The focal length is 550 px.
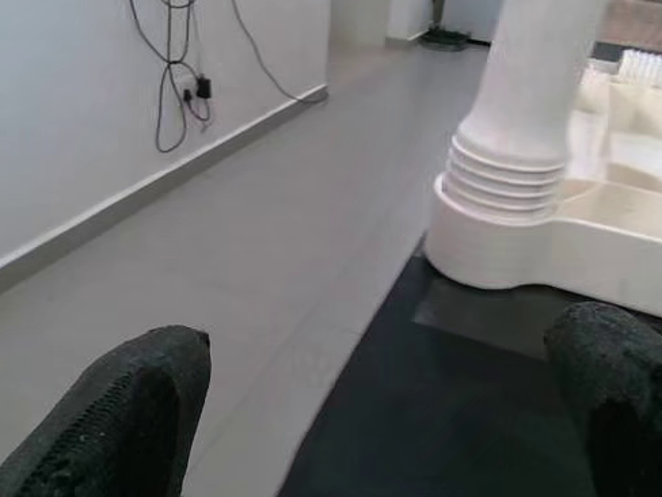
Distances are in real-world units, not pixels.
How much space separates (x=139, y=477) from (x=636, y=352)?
0.070 metres

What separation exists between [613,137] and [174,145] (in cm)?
135.4

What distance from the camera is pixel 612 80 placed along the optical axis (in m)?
0.427

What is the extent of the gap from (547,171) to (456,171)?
41mm

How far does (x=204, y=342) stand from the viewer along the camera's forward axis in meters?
0.101

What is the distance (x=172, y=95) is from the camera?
1.515 metres

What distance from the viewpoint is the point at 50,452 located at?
0.063 meters

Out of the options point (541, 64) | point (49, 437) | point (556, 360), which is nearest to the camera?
point (49, 437)

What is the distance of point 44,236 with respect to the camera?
4.057 ft

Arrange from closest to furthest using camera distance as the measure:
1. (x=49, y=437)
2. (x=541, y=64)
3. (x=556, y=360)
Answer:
(x=49, y=437)
(x=556, y=360)
(x=541, y=64)

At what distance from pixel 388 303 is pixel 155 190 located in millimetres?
1388

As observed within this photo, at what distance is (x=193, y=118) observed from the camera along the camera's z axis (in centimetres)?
162.3

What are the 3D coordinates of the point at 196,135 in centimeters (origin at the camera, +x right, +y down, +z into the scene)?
(-39.9, -33.4, 165.0)

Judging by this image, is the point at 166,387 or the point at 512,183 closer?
the point at 166,387

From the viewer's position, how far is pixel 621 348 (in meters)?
0.078

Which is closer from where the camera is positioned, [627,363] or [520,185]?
[627,363]

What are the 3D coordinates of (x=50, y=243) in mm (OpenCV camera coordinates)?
(-629, -9, 1236)

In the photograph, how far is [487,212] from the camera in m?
0.252

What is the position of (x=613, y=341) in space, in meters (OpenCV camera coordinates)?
(0.042, 0.014, 0.081)

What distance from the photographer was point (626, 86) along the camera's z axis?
1.368 ft

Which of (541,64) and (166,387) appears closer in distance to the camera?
(166,387)

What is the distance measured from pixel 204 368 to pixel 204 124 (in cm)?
166.9
